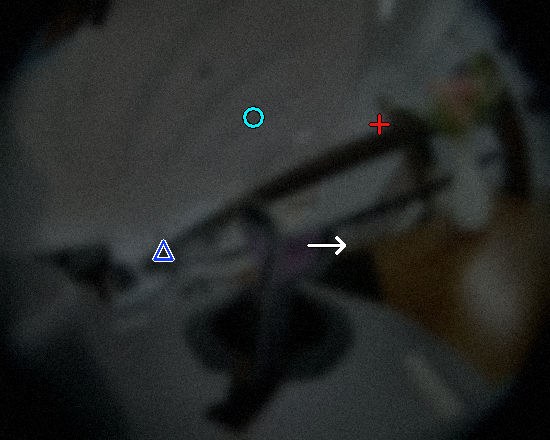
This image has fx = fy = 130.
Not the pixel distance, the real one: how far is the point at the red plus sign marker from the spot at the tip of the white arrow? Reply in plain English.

Somewhere around 263 centimetres.

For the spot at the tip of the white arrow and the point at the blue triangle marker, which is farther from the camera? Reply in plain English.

The farther one is the spot at the tip of the white arrow.

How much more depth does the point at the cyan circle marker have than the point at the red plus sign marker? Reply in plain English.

The point at the cyan circle marker sits 187 centimetres further back.

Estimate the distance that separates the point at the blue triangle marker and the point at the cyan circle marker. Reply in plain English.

I get 461 centimetres.

